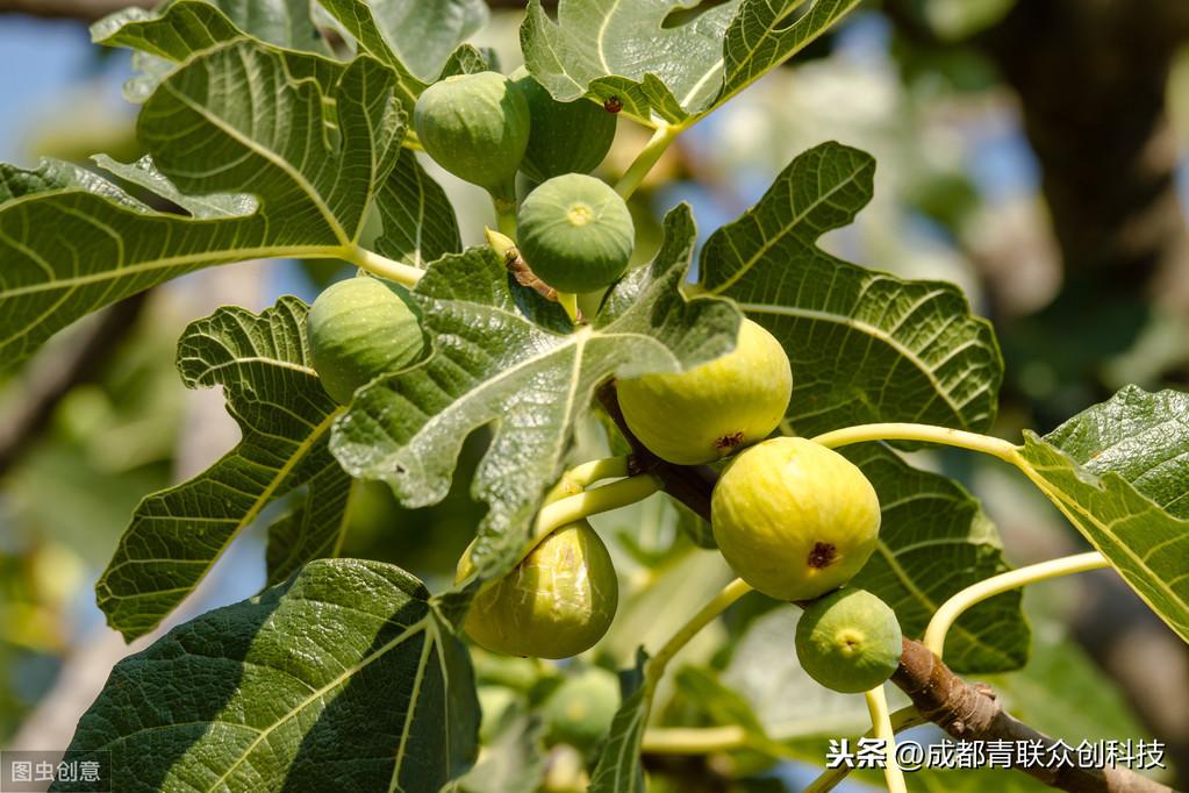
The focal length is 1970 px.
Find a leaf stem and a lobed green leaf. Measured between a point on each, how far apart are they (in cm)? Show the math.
Leaf stem: pixel (919, 434), depth ≈ 55.2 cm
Lobed green leaf: pixel (241, 473), depth ≈ 57.8 cm
Gap across the image ≈ 19.5 cm
Depth gap = 57.8 − 55.2 = 2.6 cm
Distance = √(gap across the image² + depth gap²) = √(19.5² + 2.6²) = 19.7 cm
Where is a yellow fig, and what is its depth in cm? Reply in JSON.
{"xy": [794, 519], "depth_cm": 49.1}
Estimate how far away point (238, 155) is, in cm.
50.5
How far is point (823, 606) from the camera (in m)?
0.517
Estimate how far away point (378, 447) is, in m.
0.485
